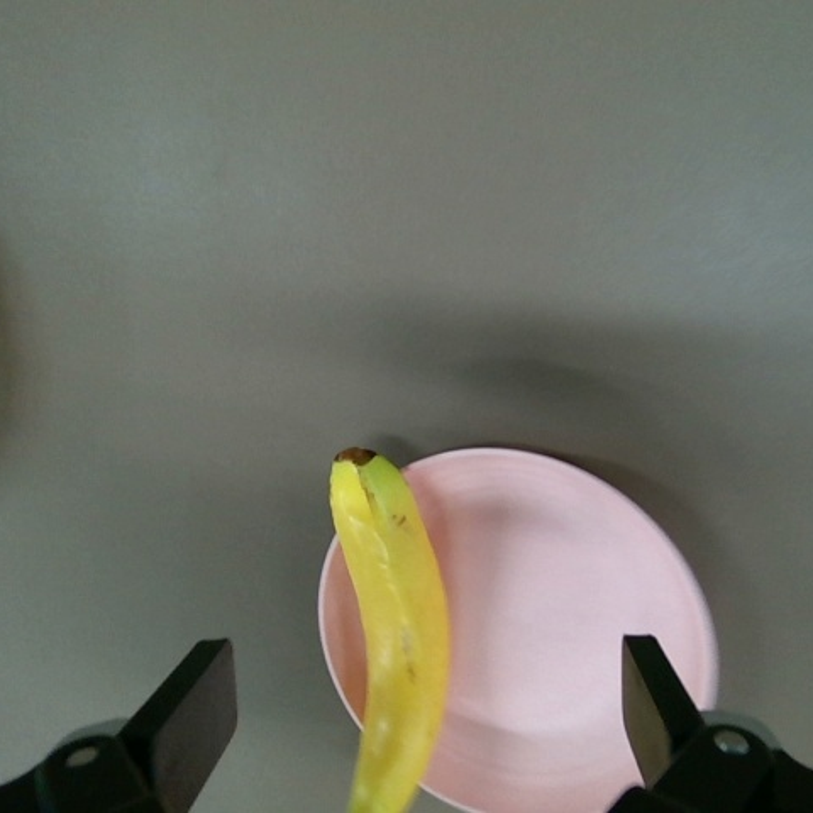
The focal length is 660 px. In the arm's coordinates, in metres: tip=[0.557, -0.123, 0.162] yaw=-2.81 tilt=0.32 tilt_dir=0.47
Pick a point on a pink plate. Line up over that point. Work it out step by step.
Pink plate: at (588, 627)
Where the gripper would land: (550, 483)
Error right in the picture ≈ 0.019 m
Error up in the picture ≈ -0.072 m
Picture right, in the arm's axes = (cos(yaw), sin(yaw)) = (cos(-2.81), sin(-2.81)) = (-0.946, -0.326)
Picture up, in the arm's axes = (-sin(yaw), cos(yaw)) = (0.326, -0.946)
Move = error right × picture right + error up × picture up = 0.019 × (-0.946, -0.326) + (-0.072) × (0.326, -0.946) = (-0.041, 0.062) m
Target = tip + move = (0.557, -0.123) + (-0.041, 0.062) = (0.516, -0.061) m
Distance to move = √((-0.041)² + 0.062²) = 0.074 m
Lined up to begin with (within 0.02 m)? 0.074 ≥ 0.02, so no
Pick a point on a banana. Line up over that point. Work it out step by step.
Banana: at (392, 642)
Where the gripper would land: (550, 483)
Error right in the picture ≈ -0.065 m
Error up in the picture ≈ -0.068 m
Picture right, in the arm's axes = (cos(yaw), sin(yaw)) = (cos(-2.81), sin(-2.81)) = (-0.946, -0.326)
Picture up, in the arm's axes = (-sin(yaw), cos(yaw)) = (0.326, -0.946)
Move = error right × picture right + error up × picture up = -0.065 × (-0.946, -0.326) + (-0.068) × (0.326, -0.946) = (0.039, 0.086) m
Target = tip + move = (0.557, -0.123) + (0.039, 0.086) = (0.596, -0.037) m
Distance to move = √(0.039² + 0.086²) = 0.094 m
Lined up to begin with (within 0.02 m)? 0.094 ≥ 0.02, so no
